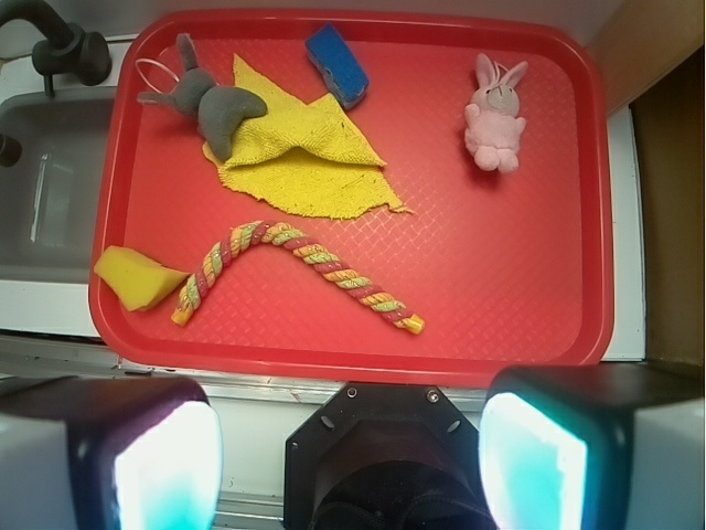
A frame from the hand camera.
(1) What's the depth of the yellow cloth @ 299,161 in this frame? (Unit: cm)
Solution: About 29.4 cm.
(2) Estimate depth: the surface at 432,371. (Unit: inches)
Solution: About 10.6 in.
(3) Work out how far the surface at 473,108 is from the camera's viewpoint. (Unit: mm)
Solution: About 281 mm.
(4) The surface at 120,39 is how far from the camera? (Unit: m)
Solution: About 0.330 m.
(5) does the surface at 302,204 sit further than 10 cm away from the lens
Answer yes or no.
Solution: Yes.
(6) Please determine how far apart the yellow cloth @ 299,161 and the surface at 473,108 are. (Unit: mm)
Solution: About 145 mm.
